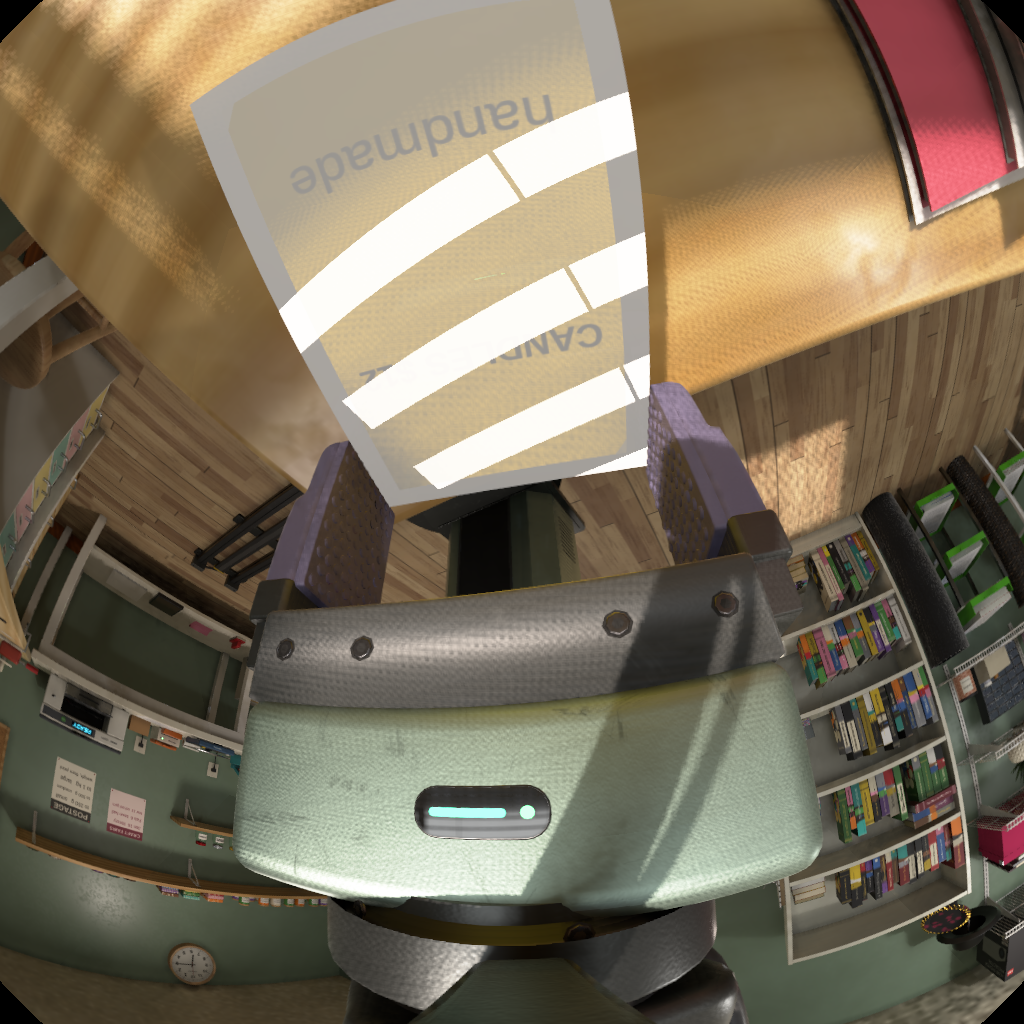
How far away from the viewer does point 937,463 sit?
1.225 metres

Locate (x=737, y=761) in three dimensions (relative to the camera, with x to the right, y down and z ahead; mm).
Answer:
(30, 33, 43)

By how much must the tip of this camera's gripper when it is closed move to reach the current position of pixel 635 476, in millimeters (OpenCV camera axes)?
(393, -95, 1154)

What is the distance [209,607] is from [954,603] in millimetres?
4036

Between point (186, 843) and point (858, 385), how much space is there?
12.294 feet

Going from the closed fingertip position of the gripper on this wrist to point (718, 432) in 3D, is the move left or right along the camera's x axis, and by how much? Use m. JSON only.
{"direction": "right", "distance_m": 0.052}

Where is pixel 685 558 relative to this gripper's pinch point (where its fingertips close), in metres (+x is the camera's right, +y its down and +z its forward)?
(0.047, 0.030, -0.028)

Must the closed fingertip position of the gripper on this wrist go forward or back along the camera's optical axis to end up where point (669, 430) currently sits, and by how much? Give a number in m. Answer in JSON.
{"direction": "back", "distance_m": 0.031}

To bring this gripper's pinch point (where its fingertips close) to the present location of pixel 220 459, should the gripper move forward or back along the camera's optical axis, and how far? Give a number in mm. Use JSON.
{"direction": "forward", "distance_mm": 1017}

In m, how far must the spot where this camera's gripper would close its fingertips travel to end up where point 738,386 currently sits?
1.138

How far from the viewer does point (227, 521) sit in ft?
4.559

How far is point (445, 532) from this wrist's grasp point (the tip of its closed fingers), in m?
0.936

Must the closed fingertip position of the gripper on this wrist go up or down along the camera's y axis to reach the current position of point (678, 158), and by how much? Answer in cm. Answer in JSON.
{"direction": "up", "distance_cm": 9.4}

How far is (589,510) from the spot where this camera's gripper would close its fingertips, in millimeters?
1302

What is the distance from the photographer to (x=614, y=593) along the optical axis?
0.213 ft

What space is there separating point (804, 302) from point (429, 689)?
0.185 meters

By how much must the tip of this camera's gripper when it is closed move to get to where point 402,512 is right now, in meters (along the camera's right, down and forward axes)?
(-0.056, 0.018, 0.088)

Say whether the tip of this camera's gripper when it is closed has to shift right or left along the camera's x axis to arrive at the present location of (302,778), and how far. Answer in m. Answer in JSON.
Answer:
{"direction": "left", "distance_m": 0.032}

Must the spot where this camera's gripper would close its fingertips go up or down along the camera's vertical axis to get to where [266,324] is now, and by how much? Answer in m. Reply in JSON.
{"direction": "up", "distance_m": 0.055}

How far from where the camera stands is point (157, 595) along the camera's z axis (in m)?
1.528
